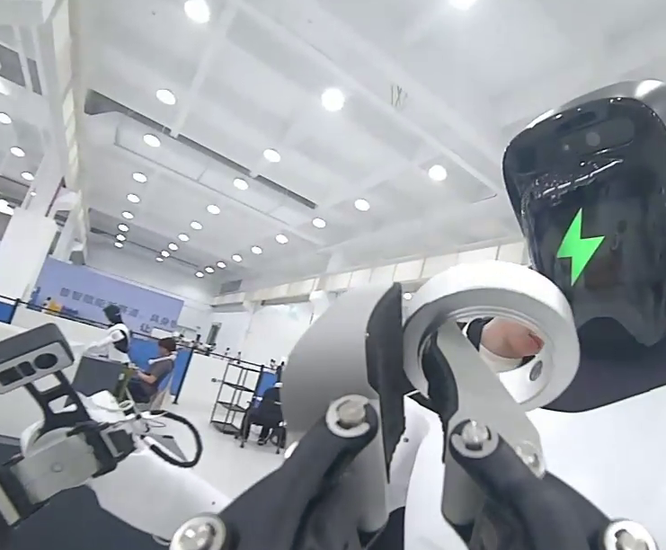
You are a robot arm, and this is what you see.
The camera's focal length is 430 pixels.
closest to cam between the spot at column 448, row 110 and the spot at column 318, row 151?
spot at column 448, row 110
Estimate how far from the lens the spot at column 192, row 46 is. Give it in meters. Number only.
5.59
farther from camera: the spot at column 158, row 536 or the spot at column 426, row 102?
spot at column 426, row 102
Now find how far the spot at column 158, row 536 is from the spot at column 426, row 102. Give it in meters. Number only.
5.27
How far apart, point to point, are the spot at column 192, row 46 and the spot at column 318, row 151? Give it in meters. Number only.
1.93
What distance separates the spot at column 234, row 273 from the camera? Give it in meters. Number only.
8.39
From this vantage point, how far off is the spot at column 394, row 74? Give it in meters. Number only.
4.97
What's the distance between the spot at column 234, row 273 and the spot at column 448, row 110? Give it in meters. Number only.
4.94
